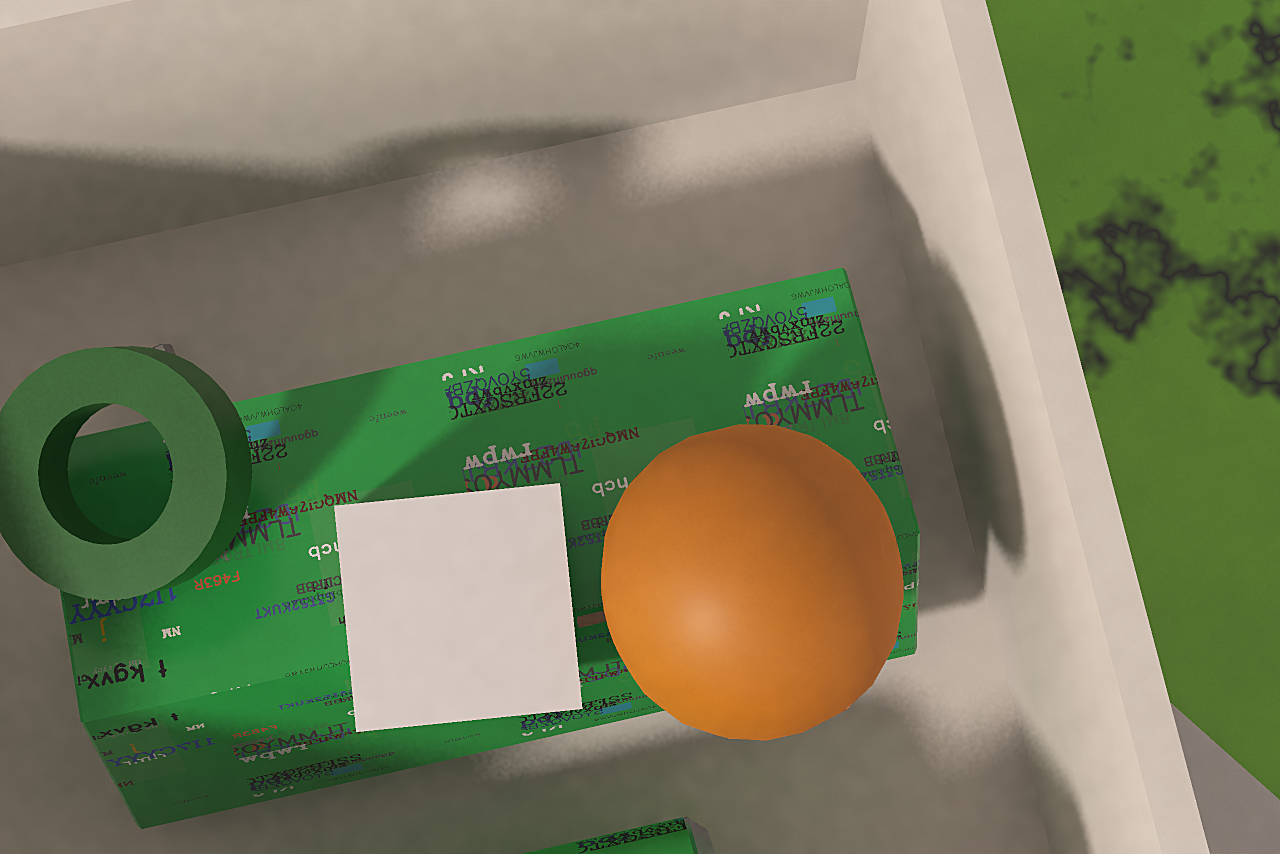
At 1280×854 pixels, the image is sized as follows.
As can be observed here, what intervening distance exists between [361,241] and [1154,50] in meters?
0.216

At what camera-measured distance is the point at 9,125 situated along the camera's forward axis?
816 millimetres

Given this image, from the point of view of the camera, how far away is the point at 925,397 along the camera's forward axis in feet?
2.982

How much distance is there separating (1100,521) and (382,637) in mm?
158

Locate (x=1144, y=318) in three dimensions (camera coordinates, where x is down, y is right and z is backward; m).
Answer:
(-0.028, 0.131, -0.918)

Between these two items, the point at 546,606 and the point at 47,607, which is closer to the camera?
the point at 546,606

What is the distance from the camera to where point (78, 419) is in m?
0.809

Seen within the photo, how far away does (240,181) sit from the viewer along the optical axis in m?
0.894

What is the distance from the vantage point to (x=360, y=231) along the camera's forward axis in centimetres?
92.0

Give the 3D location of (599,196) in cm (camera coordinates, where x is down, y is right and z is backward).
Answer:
(-6.0, -1.1, -92.1)

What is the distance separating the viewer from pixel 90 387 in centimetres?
79.5

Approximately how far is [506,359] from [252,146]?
0.294 feet

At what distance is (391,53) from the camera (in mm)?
827

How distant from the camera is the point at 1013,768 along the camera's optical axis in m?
0.888

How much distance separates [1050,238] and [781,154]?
74 mm

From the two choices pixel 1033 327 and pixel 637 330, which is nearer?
pixel 1033 327
